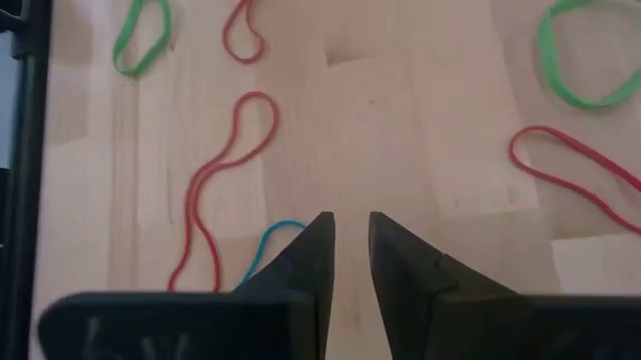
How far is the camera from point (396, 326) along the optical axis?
0.083 meters

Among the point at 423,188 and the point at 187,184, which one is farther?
the point at 187,184

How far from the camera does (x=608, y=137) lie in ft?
0.494

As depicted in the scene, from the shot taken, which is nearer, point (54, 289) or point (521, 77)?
point (521, 77)

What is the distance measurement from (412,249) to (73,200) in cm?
25.3

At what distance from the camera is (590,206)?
14.8cm

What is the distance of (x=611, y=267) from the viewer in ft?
0.465

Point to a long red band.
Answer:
[212,165]

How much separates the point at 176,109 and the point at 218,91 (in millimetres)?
33

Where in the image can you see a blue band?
[268,245]

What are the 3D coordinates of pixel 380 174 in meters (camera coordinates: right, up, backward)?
(0.033, 0.002, -0.177)

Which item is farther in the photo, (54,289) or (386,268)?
(54,289)

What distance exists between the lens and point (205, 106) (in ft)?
0.708

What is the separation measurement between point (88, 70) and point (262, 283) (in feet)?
0.904

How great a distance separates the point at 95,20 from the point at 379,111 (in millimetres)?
244

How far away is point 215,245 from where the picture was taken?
19.6cm

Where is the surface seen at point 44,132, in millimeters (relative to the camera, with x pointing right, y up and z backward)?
(-218, 37, -257)

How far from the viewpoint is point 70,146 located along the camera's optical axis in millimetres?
244

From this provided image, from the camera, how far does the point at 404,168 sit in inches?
6.83
